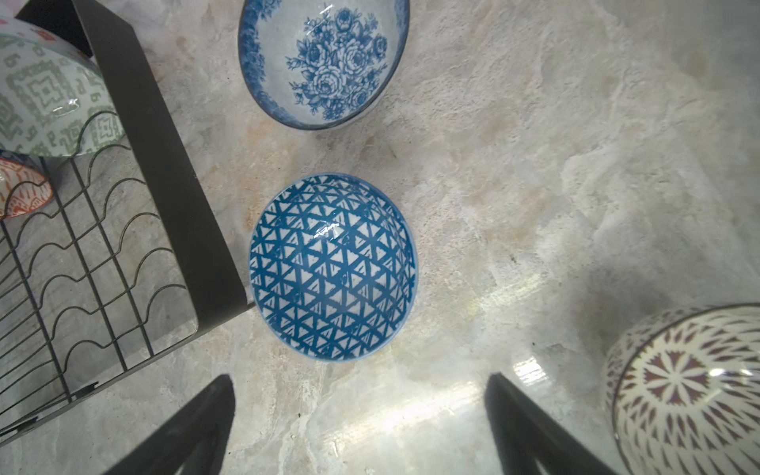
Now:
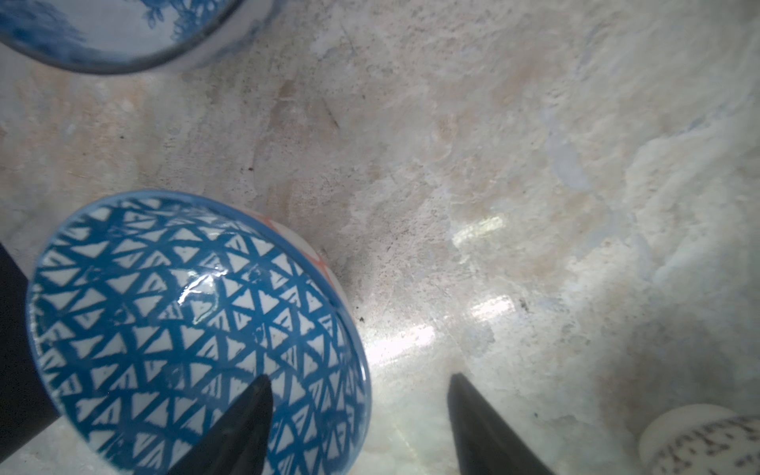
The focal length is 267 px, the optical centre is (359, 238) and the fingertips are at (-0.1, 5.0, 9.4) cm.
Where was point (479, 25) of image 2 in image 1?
[468, 106]
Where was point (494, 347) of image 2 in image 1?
[497, 289]
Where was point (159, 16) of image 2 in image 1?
[316, 110]
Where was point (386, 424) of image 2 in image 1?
[426, 355]
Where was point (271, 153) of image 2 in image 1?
[358, 173]
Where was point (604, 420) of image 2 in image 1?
[584, 347]
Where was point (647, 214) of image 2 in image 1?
[579, 198]
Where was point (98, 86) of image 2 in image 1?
[272, 143]
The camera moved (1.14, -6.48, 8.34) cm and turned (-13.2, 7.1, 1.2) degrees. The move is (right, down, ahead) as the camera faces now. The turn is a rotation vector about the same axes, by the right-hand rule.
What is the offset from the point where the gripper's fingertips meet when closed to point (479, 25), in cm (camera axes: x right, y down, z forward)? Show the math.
In image 1: (468, 106)
Lens distortion: small
Corrected for the turn = (468, 106) rotated by (13.2, -7.1, -1.2) degrees = (441, 24)
Shift in x = 441 − 479 = -38 px
Pixels from centre = 441 − 359 = 82 px
Depth = (focal length × move right − pixels from centre × move ahead) ÷ shift = (267 × 1.14 − 82 × 8.34) ÷ (-38) = (304.38 − 683.88) ÷ (-38) = -379.5 ÷ (-38) = 10.0 cm
Right of the camera ≈ 4.5 cm
Down from the camera ≈ -7.5 cm
Offset = (right, down, depth) − fingertips = (4.5, -7.5, 10.0) − (-0.1, 5.0, 9.4) = (4.6, -12.5, 0.6) cm
If I closed now, would that point be between the fingertips? no
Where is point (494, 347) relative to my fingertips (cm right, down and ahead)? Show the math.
In image 1: (497, 289)
Lens distortion: small
Corrected for the turn = (497, 289) rotated by (13.2, -7.1, -1.2) degrees = (456, 223)
Shift in y = 223 − 347 = -124 px
Pixels from centre = 223 − 238 = -15 px
Depth = (focal length × move down − pixels from centre × move ahead) ÷ shift = (267 × (-6.48) − (-15) × 8.34) ÷ (-124) = (-1730.16 − (-125.1)) ÷ (-124) = -1605.06 ÷ (-124) = 12.9 cm
Right of the camera ≈ 6.6 cm
Down from the camera ≈ 5.0 cm
Offset = (right, down, depth) − fingertips = (6.6, 5.0, 12.9) − (-0.1, 5.0, 9.4) = (6.7, 0.0, 3.5) cm
If I closed now, would that point be between the fingertips? no
